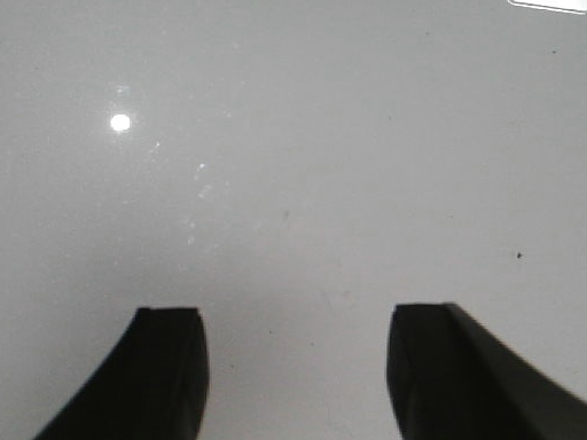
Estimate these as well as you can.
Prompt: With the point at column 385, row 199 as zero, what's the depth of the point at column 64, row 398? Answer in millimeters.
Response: Around -63 mm

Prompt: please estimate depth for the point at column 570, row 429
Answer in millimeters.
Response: Around 76 mm

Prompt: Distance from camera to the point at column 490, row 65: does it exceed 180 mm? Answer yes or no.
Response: Yes

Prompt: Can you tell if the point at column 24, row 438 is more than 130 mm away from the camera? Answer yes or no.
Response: Yes

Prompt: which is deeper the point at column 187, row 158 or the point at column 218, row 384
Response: The point at column 187, row 158

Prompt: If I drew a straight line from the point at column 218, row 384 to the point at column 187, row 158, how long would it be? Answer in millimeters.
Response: Around 143 mm

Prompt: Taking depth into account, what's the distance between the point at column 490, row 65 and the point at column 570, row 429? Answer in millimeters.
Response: Around 389 mm

